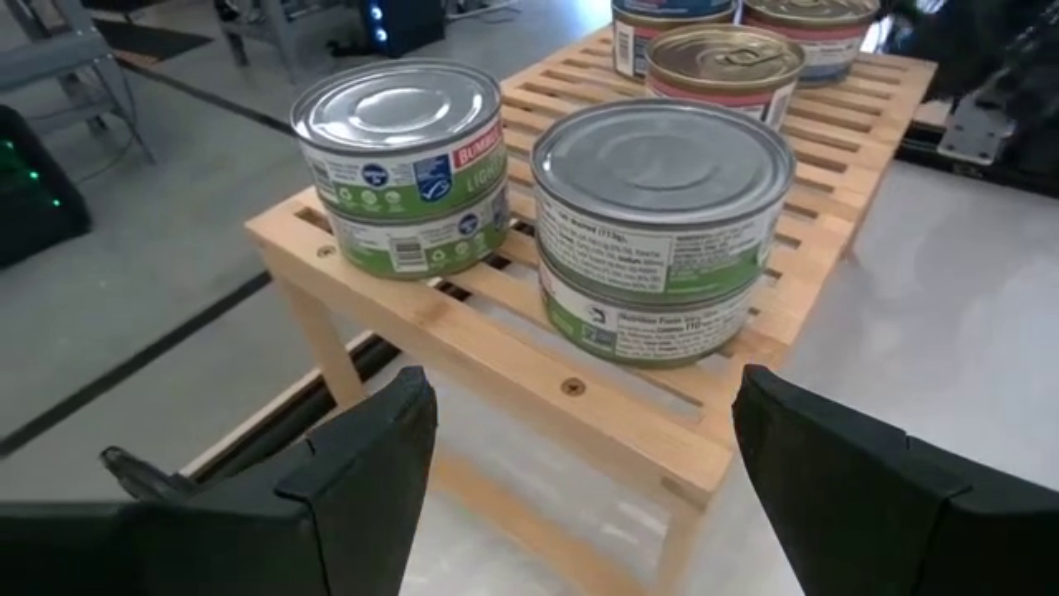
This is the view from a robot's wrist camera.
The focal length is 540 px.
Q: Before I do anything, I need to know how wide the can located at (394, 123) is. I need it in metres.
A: 0.076 m.
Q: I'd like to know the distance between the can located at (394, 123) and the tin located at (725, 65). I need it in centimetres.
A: 19.4 cm.
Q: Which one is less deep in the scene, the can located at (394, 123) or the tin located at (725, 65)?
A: The can.
